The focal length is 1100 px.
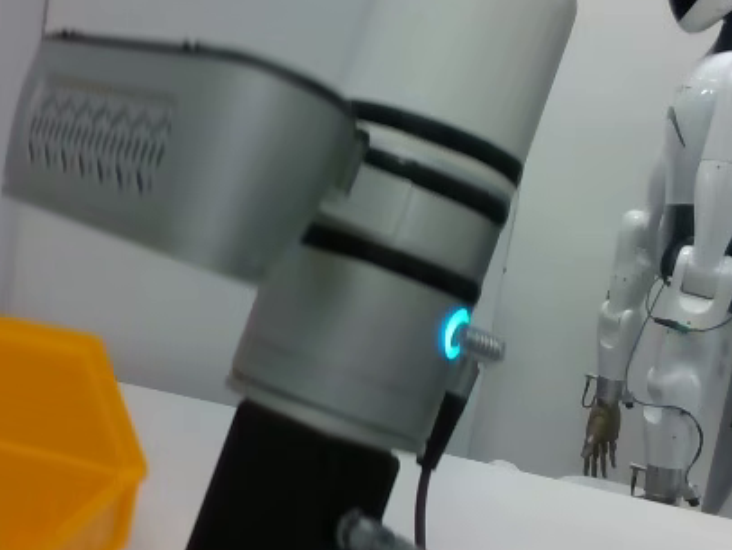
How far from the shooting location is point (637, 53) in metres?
2.733

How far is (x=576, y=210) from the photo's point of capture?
280.6 cm

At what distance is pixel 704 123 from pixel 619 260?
53.9 centimetres

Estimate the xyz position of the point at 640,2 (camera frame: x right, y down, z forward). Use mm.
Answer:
(675, -671, 2717)

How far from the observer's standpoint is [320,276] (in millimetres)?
319

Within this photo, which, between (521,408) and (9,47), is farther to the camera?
(521,408)

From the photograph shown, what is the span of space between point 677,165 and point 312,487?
1.951m

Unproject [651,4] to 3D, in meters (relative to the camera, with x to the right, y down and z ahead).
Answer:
(0.700, -0.666, 2.714)

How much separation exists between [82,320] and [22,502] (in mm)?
409

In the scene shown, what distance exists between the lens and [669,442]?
1925mm

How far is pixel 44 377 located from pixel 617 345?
2.122 meters

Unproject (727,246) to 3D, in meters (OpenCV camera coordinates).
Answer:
(0.646, -0.053, 1.998)

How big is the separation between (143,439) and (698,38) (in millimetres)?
2276

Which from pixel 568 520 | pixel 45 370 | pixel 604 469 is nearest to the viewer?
pixel 45 370

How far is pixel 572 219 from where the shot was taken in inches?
110.60

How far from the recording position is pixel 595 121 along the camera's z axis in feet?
9.088

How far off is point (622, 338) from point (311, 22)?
1.793 metres

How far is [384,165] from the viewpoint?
1.034 ft

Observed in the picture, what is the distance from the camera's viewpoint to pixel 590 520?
0.759m

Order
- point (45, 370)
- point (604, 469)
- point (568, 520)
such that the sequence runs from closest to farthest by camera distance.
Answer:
point (45, 370), point (568, 520), point (604, 469)

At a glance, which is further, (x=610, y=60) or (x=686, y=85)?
(x=610, y=60)

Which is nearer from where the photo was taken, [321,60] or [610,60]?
[321,60]

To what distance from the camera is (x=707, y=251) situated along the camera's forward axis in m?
1.914
